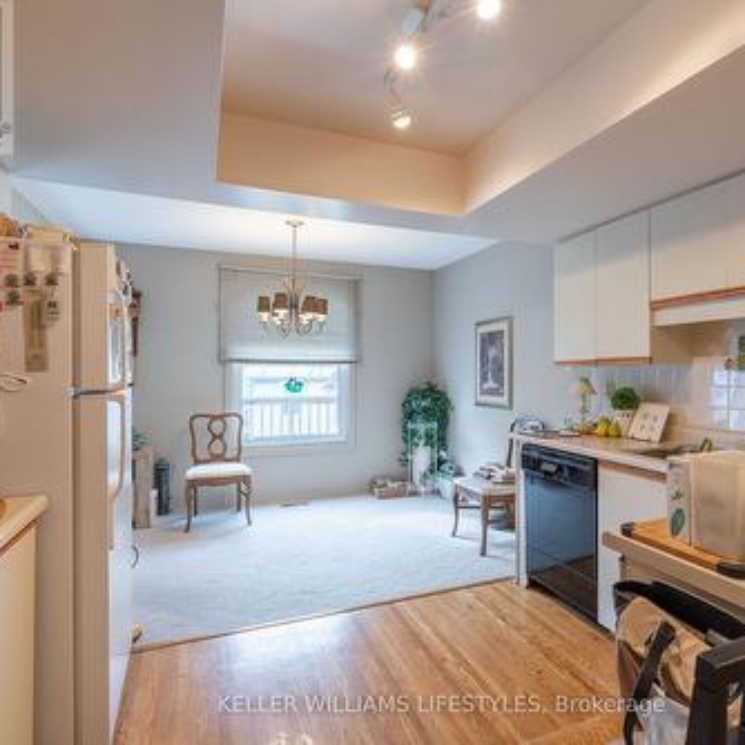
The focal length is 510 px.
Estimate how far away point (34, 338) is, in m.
1.604
